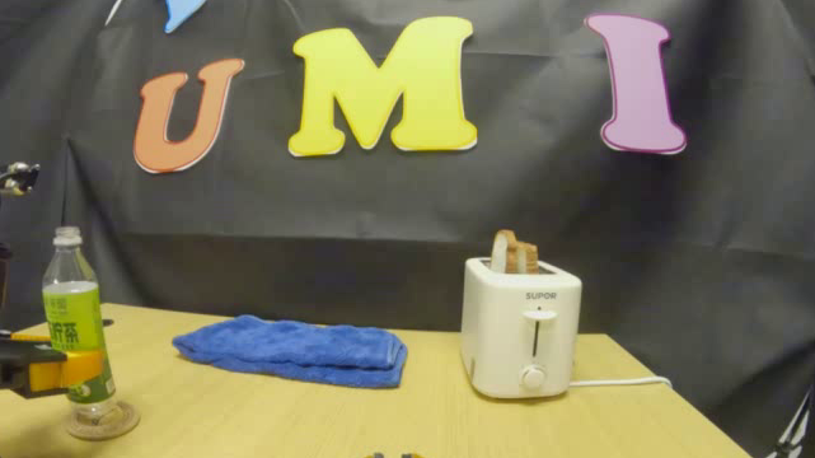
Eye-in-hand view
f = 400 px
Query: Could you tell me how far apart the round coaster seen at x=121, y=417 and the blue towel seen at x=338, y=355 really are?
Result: The 3D distance between the round coaster seen at x=121, y=417 and the blue towel seen at x=338, y=355 comes to 314 mm.
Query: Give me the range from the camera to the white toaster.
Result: From the lens, the white toaster is about 447 mm away.
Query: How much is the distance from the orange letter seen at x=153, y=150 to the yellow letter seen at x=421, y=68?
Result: The distance from the orange letter seen at x=153, y=150 to the yellow letter seen at x=421, y=68 is 659 mm.
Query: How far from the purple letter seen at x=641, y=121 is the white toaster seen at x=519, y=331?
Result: The direct distance between the white toaster seen at x=519, y=331 and the purple letter seen at x=641, y=121 works out to 453 mm.
